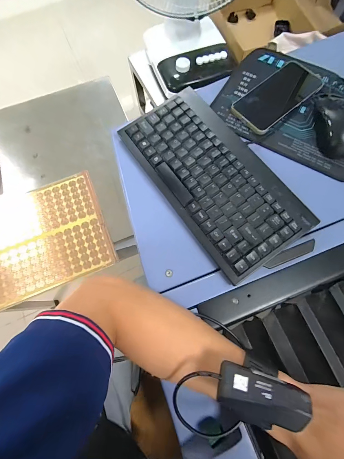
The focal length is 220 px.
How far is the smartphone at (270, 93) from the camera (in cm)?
38.3
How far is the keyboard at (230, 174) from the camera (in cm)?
32.5
